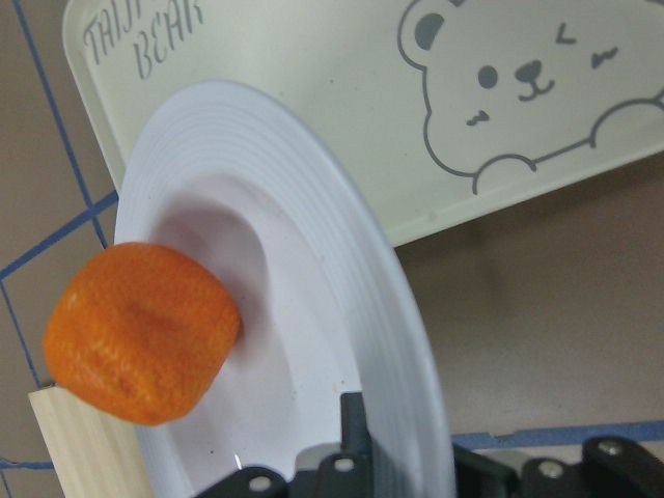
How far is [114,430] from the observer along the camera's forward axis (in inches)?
18.63

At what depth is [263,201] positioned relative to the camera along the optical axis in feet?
0.54

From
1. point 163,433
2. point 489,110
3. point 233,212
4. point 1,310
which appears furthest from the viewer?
point 1,310

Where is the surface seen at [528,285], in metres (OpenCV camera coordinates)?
(0.094, 0.020, 0.236)

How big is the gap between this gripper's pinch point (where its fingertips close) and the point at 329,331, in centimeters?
3.5

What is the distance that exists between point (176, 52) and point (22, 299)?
1.239 feet

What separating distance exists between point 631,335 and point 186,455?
0.22 metres

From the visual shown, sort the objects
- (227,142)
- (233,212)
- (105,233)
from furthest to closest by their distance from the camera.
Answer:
(105,233), (233,212), (227,142)

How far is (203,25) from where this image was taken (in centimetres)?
31.2

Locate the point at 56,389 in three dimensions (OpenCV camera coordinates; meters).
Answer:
(-0.309, 0.158, 0.524)

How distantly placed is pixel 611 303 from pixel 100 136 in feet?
1.23

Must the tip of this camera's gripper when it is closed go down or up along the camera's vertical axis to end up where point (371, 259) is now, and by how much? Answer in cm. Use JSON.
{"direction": "up", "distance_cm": 5.7}

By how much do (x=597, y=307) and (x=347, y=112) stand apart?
0.16 meters

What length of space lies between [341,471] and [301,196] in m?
0.07

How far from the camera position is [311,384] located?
0.19 m

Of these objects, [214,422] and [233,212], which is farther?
[214,422]

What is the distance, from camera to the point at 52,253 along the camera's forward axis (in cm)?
48.2

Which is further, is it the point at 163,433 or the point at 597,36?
the point at 163,433

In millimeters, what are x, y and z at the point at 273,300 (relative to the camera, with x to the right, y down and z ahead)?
(-27, 23, 198)

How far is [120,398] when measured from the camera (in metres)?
0.19

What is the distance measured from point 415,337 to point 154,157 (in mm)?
141

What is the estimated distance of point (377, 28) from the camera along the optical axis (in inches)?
9.84

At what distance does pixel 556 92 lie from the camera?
0.21 metres

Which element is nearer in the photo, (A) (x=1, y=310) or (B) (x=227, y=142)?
(B) (x=227, y=142)

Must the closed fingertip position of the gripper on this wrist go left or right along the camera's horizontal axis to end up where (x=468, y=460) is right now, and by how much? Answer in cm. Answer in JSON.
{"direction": "right", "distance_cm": 2.0}

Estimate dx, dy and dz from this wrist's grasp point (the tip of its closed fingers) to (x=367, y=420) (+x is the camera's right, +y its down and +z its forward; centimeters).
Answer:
(-0.3, -1.2, -2.9)

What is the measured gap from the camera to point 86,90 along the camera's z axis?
38.4cm
